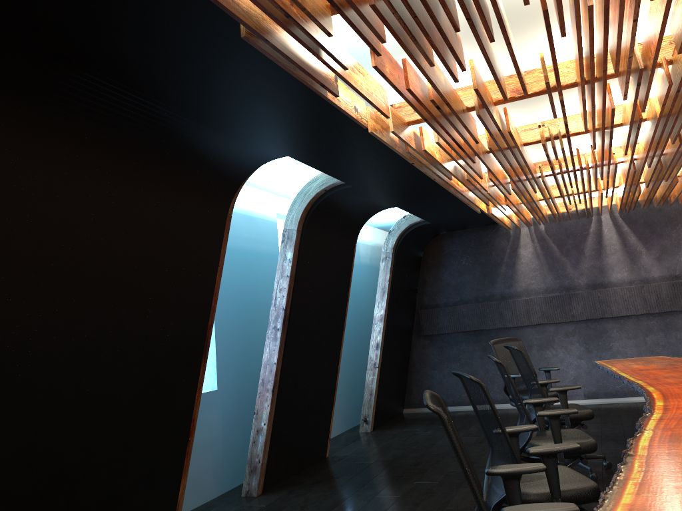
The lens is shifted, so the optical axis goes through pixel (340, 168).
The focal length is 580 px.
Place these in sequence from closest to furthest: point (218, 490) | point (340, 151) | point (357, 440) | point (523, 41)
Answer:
point (523, 41) → point (340, 151) → point (218, 490) → point (357, 440)

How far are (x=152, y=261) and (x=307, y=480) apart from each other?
358 cm

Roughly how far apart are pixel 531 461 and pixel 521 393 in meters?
2.59

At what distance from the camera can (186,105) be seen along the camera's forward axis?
3.77 m

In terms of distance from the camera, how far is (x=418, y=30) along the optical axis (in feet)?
9.95

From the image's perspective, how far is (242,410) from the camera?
6827 millimetres

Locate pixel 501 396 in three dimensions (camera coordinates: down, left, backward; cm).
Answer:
(385, -270, -981)

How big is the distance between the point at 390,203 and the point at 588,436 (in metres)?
3.61

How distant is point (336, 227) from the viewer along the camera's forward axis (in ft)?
23.6

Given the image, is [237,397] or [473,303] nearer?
[237,397]

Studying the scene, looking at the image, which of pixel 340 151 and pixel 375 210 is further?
pixel 375 210

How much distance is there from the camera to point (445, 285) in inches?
416

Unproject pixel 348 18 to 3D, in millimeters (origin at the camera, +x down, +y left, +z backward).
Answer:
(-685, -35, -2671)

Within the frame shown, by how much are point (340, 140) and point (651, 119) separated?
8.72 ft

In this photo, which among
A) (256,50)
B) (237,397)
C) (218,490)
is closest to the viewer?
(256,50)

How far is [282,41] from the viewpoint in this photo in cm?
294

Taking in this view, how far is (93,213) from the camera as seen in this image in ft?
12.5

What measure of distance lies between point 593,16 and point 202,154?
9.49 ft

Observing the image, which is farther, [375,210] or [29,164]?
[375,210]

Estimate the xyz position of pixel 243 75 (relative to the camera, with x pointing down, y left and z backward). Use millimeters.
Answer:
(-543, 573, -3428)

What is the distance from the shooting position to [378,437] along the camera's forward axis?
27.5 ft

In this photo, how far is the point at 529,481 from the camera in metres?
3.45

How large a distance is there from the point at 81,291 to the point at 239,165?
1.64 metres
